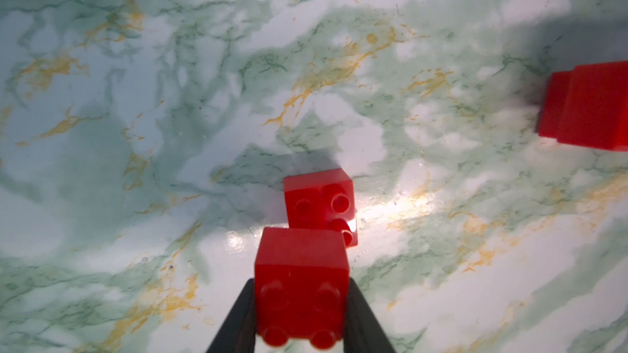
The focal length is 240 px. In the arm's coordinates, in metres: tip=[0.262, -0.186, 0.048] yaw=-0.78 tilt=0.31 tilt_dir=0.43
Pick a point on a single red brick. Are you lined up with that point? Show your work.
Single red brick: pixel (299, 261)
Spot straight below the gripper: (295, 291)
Offset right in the picture ≈ 0.000 m
Offset up in the picture ≈ 0.018 m
Picture right, in the arm's axes = (cos(yaw), sin(yaw)) = (cos(-0.78), sin(-0.78)) = (0.711, -0.703)
Picture up, in the arm's axes = (-sin(yaw), cos(yaw)) = (0.703, 0.711)
Move = offset right × picture right + offset up × picture up = 0.000 × (0.711, -0.703) + 0.018 × (0.703, 0.711) = (0.013, 0.013) m
Goal = tip + move = (0.262, -0.186) + (0.013, 0.013) = (0.275, -0.173) m
Length of the move = √(0.013² + 0.013²) = 0.018 m
Lined up (within 0.02 m)? 0.018 < 0.02, so yes
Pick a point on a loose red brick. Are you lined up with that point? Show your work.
Loose red brick: pixel (317, 197)
Spot straight below the gripper: (295, 291)
Offset right in the picture ≈ 0.013 m
Offset up in the picture ≈ 0.030 m
Picture right, in the arm's axes = (cos(yaw), sin(yaw)) = (cos(-0.78), sin(-0.78)) = (0.711, -0.703)
Picture up, in the arm's axes = (-sin(yaw), cos(yaw)) = (0.703, 0.711)
Move = offset right × picture right + offset up × picture up = 0.013 × (0.711, -0.703) + 0.030 × (0.703, 0.711) = (0.030, 0.012) m
Goal = tip + move = (0.262, -0.186) + (0.030, 0.012) = (0.292, -0.174) m
Length of the move = √(0.030² + 0.012²) = 0.032 m
Lined up (within 0.02 m)? 0.032 ≥ 0.02, so no
